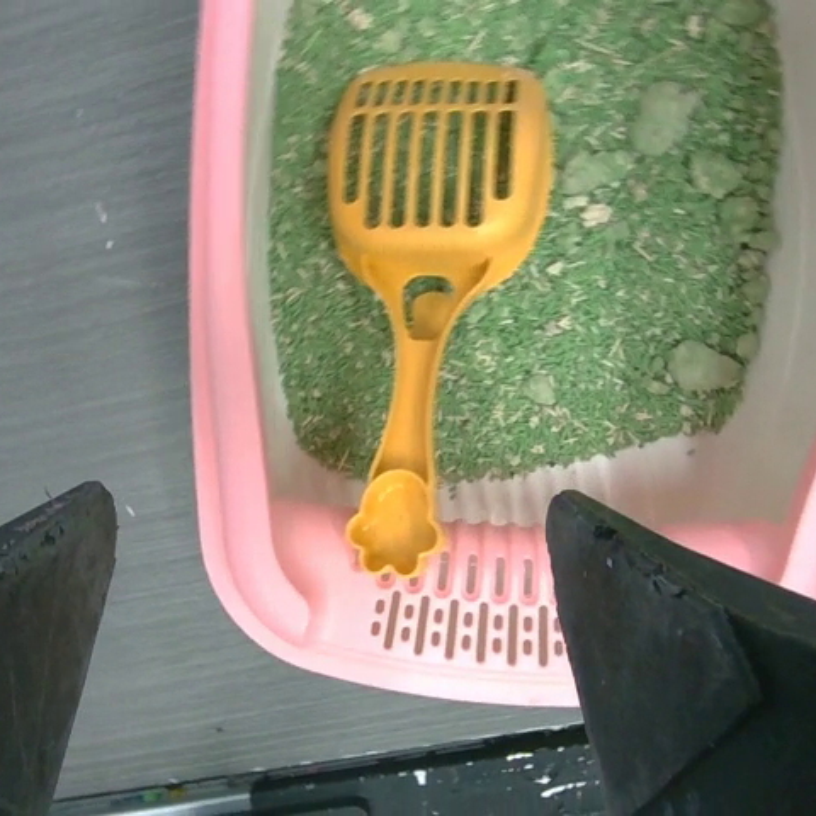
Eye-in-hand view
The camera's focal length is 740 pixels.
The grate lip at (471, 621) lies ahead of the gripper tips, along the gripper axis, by 51 mm.
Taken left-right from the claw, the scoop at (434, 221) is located 42 mm right.
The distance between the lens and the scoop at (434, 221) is 312 mm.
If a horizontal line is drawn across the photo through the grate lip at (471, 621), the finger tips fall above it.
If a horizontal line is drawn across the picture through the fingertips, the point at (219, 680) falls below it.
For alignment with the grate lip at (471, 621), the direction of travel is right.
